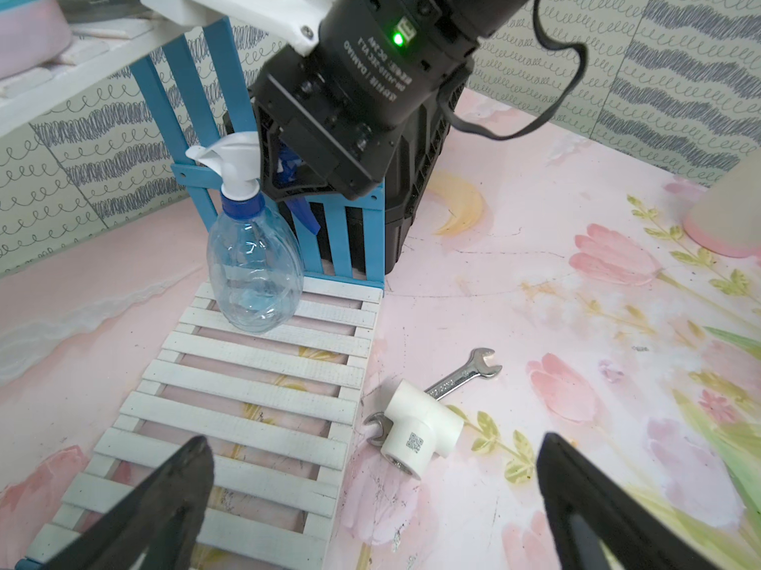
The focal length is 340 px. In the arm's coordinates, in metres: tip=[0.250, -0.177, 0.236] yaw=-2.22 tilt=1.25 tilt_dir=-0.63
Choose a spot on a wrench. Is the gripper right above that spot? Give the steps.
Wrench: at (467, 373)
Going straight down, the gripper lands at: (392, 556)
Error right in the image ~ 0.080 m
Error up in the image ~ 0.133 m
Image right, in the arm's axes = (cos(yaw), sin(yaw)) = (cos(-2.22), sin(-2.22)) = (-0.605, -0.797)
Image up, in the arm's axes = (-sin(yaw), cos(yaw)) = (0.797, -0.605)
Move = error right * image right + error up * image up = 0.080 * (-0.605, -0.797) + 0.133 * (0.797, -0.605) = (0.058, -0.144) m
Goal = tip + move = (0.250, -0.177) + (0.058, -0.144) = (0.308, -0.321) m
Length of the move = sqrt(0.058**2 + (-0.144)**2) = 0.155 m
Lined up (within 0.02 m)? 0.155 >= 0.02, so no
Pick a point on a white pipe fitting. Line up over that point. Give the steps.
White pipe fitting: at (421, 427)
Going straight down, the gripper lands at: (392, 556)
Error right in the image ~ 0.026 m
Error up in the image ~ 0.073 m
Image right, in the arm's axes = (cos(yaw), sin(yaw)) = (cos(-2.22), sin(-2.22)) = (-0.605, -0.797)
Image up, in the arm's axes = (-sin(yaw), cos(yaw)) = (0.797, -0.605)
Move = error right * image right + error up * image up = 0.026 * (-0.605, -0.797) + 0.073 * (0.797, -0.605) = (0.042, -0.065) m
Goal = tip + move = (0.250, -0.177) + (0.042, -0.065) = (0.292, -0.242) m
Length of the move = sqrt(0.042**2 + (-0.065)**2) = 0.077 m
Lined up before moving (within 0.02 m)? 0.077 >= 0.02, so no
